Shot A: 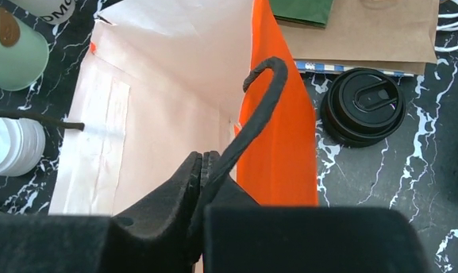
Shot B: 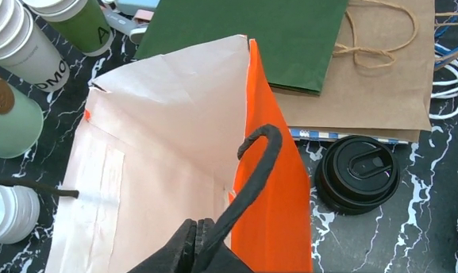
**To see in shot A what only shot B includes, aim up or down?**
up

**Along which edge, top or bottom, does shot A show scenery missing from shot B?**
bottom

